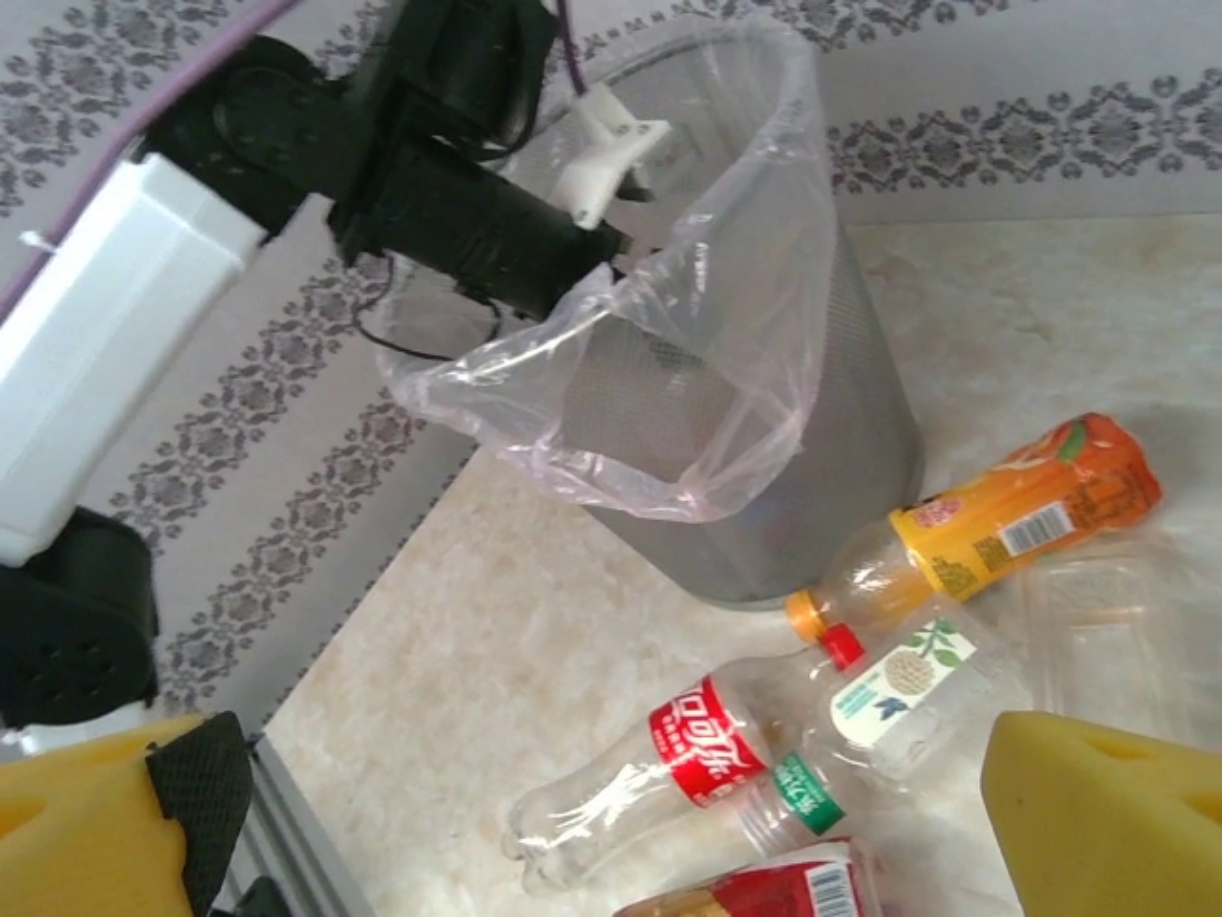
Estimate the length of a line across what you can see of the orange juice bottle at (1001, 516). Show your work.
Real size ≈ 20.0 cm
Edges: (789, 612), (1142, 453)
Apparent size = √((1142 − 789)² + (612 − 453)²) = 387 px
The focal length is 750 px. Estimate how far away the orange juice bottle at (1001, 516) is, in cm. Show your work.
Distance = focal length × real size / apparent size = 750 × 20.0 / 387 = 38.8 cm
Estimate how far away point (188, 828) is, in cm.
8.2
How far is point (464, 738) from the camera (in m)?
0.593
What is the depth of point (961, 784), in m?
0.382
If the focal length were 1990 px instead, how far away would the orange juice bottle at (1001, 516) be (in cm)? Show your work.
Distance = focal length × real size / apparent size = 1990 × 20.0 / 387 = 102.8 cm
